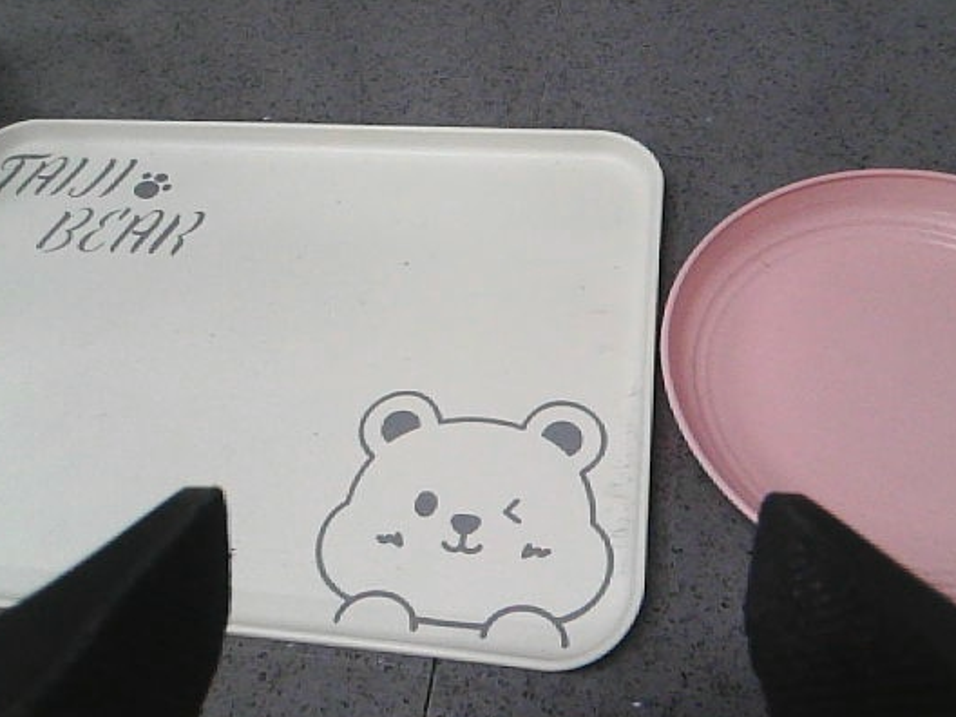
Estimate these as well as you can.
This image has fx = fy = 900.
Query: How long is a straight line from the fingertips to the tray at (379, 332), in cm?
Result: 30.1 cm
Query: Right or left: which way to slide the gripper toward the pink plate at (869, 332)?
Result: right
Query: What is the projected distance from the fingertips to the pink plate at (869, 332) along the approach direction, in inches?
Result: 10.1 in
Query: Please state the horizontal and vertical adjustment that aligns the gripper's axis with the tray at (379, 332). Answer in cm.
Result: 5.0 cm to the left, 7.7 cm down
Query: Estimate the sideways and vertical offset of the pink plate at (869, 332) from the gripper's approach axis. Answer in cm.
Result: 16.3 cm to the right, 6.7 cm down
